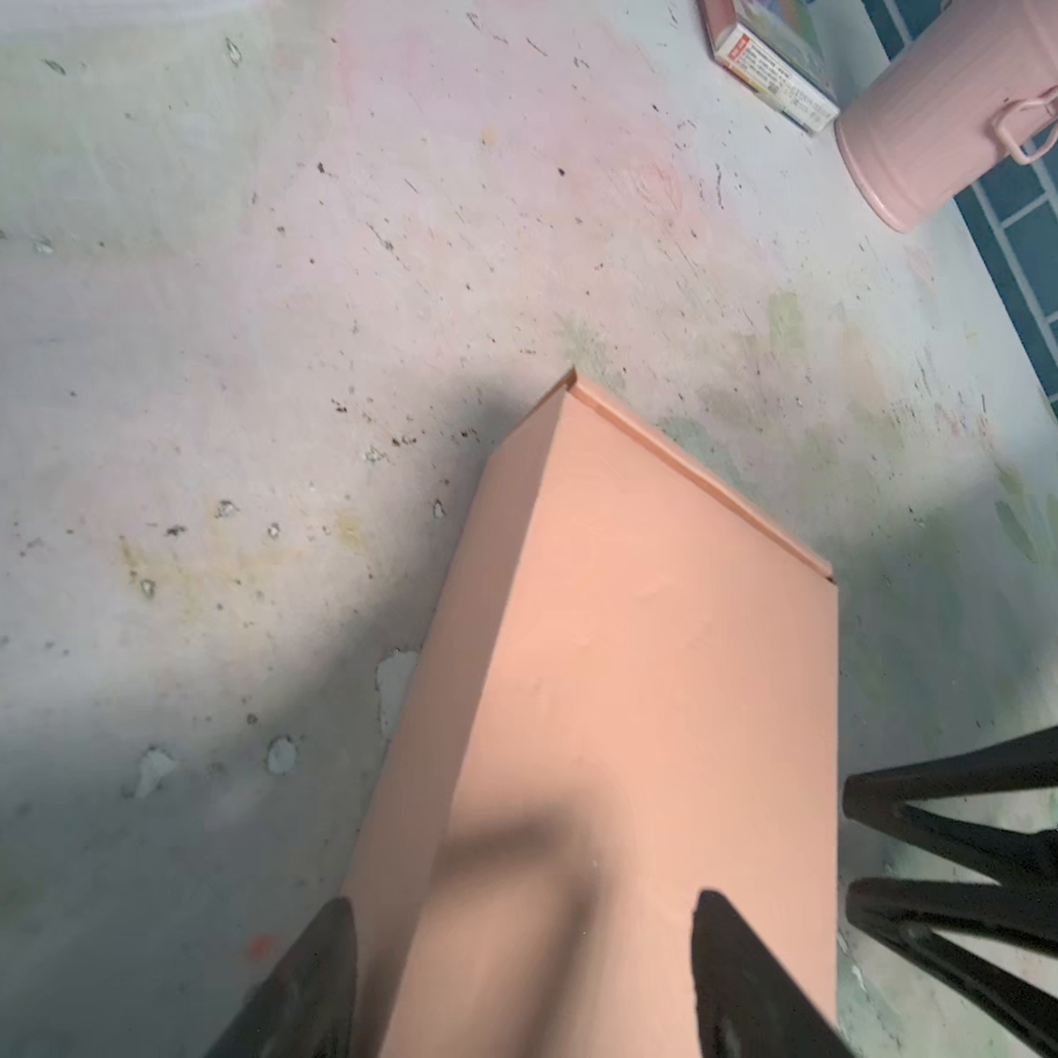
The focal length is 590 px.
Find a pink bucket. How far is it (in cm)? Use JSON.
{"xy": [998, 75], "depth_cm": 34.1}
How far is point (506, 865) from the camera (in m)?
0.101
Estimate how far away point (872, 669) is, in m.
0.258
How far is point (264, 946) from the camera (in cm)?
11.8
